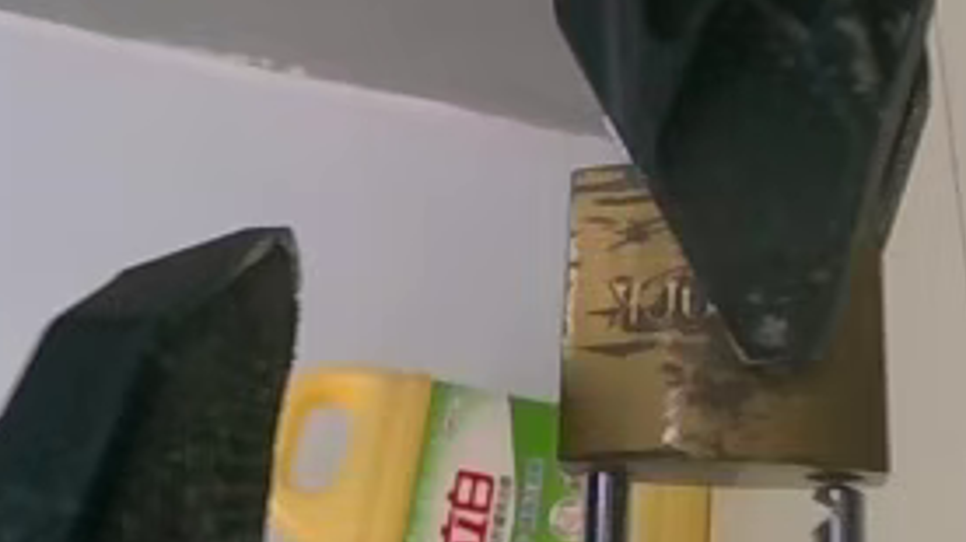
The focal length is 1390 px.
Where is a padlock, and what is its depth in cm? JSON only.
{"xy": [659, 389], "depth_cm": 10.6}
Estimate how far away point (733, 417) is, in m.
0.10
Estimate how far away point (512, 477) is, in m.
0.60
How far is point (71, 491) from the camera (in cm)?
6.5
